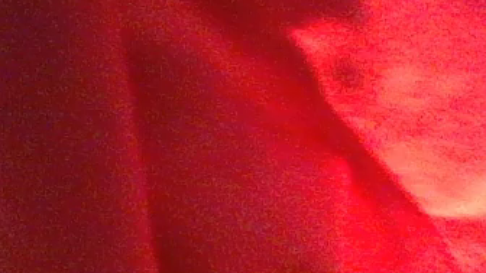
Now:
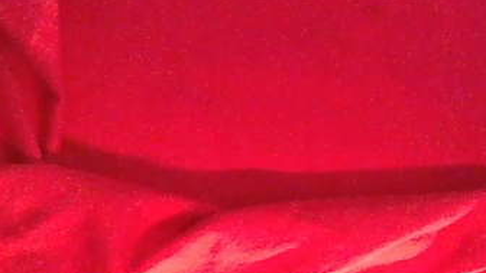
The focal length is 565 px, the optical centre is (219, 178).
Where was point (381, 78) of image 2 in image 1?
out of view
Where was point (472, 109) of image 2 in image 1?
out of view
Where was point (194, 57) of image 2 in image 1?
out of view
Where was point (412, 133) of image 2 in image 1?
out of view
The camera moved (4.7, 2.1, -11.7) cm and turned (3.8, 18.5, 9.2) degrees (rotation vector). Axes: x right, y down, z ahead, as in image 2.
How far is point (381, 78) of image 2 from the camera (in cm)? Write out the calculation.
In image 1: out of view, so can't triangulate
Depth by eye ~ 29.2 cm
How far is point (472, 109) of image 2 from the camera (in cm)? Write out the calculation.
In image 1: out of view, so can't triangulate
Depth by eye ~ 34.1 cm
